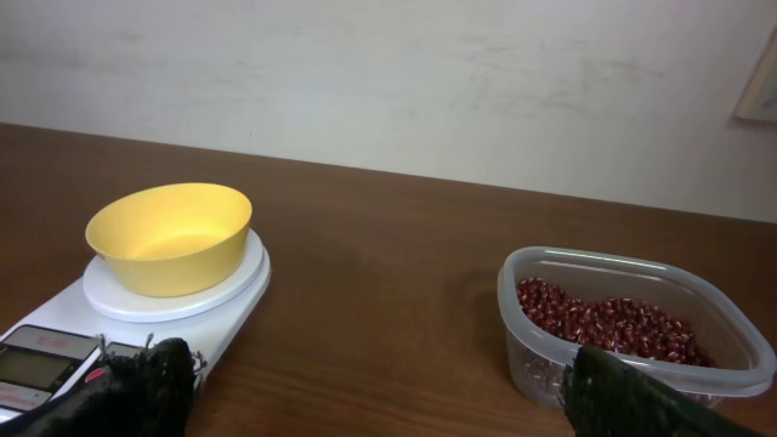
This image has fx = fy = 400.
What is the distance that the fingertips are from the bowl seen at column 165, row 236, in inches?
about 13.1 inches

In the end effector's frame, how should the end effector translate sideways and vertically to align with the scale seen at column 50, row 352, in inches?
left 9.2 inches and down 5.0 inches

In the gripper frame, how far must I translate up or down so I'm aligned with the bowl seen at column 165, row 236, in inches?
down 3.7 inches

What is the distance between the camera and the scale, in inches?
about 10.7 inches

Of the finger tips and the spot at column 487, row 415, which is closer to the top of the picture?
the finger tips

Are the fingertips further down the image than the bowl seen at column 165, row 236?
yes

